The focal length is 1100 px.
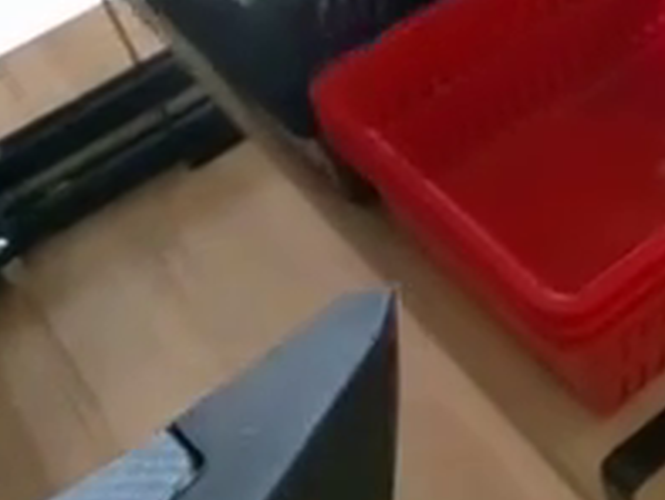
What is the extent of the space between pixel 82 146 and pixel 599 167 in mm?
389

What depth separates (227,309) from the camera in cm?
56.3

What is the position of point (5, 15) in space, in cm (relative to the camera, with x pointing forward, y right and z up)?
(78.9, -22.4, 16.5)

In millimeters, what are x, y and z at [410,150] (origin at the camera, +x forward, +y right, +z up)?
(337, 25, 31)

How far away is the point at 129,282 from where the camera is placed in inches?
23.36

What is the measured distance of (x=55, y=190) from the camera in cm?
63.1

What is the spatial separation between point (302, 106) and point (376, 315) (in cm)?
25.3

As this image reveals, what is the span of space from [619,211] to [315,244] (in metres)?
0.266

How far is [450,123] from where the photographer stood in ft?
1.113

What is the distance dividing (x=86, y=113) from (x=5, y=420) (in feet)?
0.632

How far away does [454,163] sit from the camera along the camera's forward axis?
349 millimetres

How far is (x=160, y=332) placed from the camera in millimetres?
563

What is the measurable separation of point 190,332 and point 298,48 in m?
0.253

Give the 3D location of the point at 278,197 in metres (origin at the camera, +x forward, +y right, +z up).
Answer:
(0.604, -0.027, 0.030)

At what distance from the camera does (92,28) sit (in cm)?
75.1

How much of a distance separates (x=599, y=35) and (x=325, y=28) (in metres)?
0.092

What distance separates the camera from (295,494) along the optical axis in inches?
2.80

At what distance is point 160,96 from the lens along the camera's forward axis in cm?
66.2
